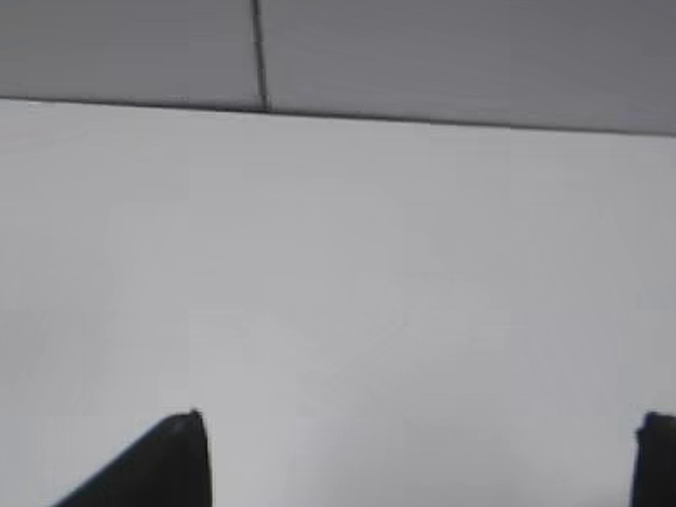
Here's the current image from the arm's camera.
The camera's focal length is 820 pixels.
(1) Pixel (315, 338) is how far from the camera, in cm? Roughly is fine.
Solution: 47cm.
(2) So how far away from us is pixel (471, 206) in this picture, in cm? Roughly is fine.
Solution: 50cm.
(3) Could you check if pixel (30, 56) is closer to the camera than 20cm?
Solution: No.
